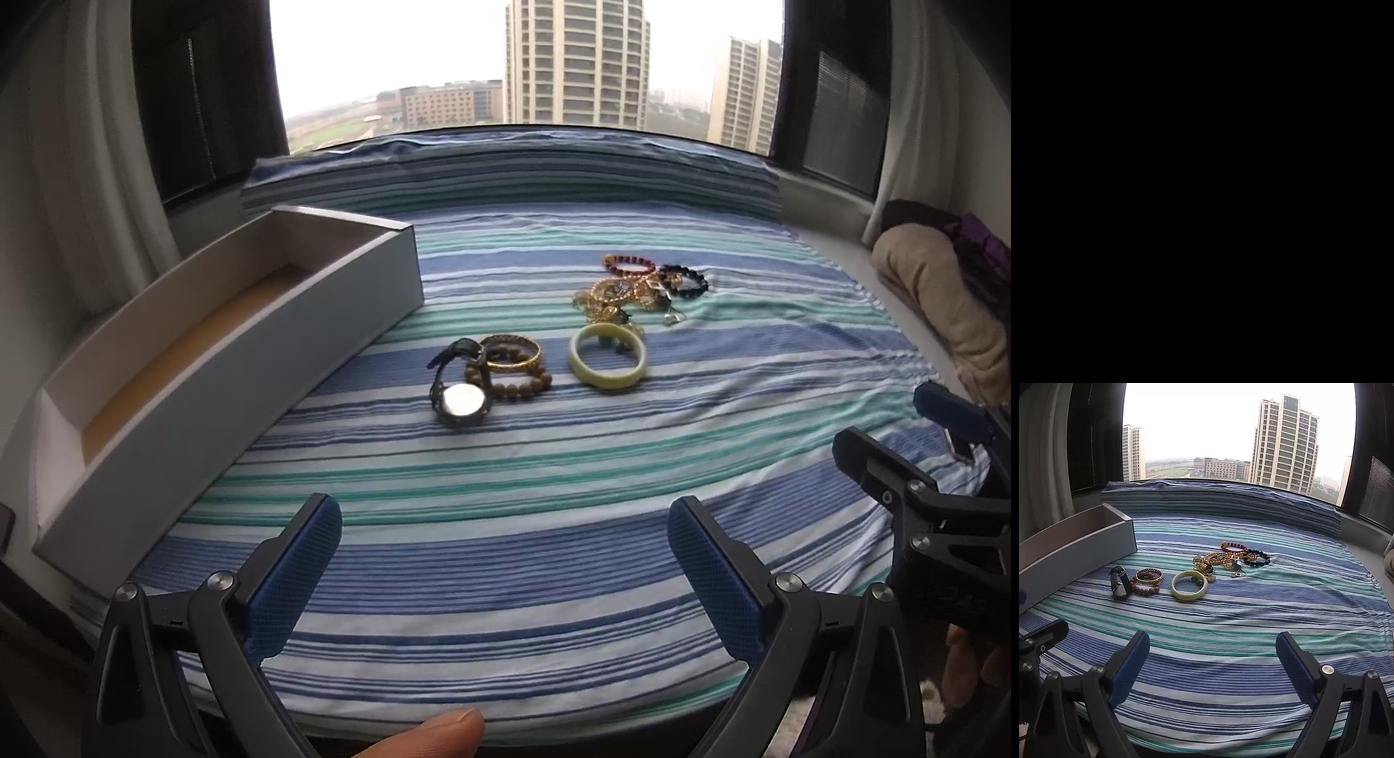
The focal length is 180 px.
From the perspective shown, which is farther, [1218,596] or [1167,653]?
[1218,596]

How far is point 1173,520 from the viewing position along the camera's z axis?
65.3 centimetres

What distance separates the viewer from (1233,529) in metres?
0.606

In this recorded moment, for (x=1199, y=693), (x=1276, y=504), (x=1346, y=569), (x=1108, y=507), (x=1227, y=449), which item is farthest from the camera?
(x=1227, y=449)

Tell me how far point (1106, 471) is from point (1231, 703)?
1115 millimetres

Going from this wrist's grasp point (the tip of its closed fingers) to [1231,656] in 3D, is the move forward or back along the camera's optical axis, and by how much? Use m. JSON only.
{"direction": "forward", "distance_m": 0.116}

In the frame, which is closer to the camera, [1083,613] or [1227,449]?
[1083,613]

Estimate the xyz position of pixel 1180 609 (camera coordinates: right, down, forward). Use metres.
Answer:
(-0.048, 0.071, 0.315)

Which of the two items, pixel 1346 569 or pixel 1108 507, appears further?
pixel 1108 507

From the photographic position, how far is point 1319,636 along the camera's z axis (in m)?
0.266

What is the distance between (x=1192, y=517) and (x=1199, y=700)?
63.1cm

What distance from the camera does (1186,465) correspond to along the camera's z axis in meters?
0.781

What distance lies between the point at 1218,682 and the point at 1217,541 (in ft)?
1.309

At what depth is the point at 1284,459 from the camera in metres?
0.699

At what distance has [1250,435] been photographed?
65.9 cm

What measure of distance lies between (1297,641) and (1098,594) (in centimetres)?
40.6

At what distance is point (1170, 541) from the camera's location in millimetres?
515

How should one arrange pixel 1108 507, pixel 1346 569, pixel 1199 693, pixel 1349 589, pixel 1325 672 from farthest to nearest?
pixel 1108 507
pixel 1346 569
pixel 1349 589
pixel 1199 693
pixel 1325 672

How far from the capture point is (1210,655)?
0.800ft

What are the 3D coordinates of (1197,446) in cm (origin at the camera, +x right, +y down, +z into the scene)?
(-4.8, -61.5, 72.0)

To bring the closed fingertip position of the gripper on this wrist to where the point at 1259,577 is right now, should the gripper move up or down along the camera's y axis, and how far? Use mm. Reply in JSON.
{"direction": "up", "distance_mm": 29}

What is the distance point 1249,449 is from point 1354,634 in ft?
2.817

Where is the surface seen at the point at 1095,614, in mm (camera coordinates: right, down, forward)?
(-218, 82, 288)

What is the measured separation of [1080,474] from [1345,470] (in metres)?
1.544

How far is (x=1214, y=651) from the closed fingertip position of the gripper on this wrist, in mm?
146

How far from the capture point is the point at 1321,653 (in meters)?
0.235

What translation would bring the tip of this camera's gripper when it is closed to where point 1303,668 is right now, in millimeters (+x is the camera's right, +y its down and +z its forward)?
(42, 2, -60)
